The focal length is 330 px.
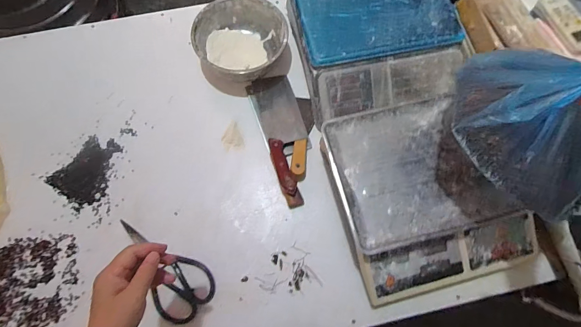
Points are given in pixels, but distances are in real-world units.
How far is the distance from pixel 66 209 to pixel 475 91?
75.9 cm

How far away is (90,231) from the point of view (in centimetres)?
65.1

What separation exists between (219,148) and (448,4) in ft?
1.867

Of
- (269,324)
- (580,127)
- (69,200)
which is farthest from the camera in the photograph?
(69,200)

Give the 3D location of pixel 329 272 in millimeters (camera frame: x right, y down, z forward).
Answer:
(73, 203, 628)

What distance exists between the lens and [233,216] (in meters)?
0.667

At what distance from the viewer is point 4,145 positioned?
2.373ft

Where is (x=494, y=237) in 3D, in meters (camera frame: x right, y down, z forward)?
(0.359, 0.131, 0.598)

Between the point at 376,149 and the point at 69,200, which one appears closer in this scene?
the point at 376,149

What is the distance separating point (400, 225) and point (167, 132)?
0.509 m

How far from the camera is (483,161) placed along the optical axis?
0.443 metres

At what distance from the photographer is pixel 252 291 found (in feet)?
2.032

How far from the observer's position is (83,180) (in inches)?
26.46

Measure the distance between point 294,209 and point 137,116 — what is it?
1.326 ft

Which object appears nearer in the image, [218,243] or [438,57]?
[218,243]

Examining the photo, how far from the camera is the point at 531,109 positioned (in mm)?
389

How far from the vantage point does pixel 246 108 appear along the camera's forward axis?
73.1cm

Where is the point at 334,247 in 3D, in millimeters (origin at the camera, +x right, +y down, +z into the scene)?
(85, 160, 643)

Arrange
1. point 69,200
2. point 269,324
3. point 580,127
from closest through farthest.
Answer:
point 580,127
point 269,324
point 69,200

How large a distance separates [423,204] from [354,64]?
30.4 centimetres

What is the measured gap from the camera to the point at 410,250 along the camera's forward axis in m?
0.582

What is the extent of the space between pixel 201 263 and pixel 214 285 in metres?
0.048

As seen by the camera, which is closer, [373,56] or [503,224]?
[503,224]
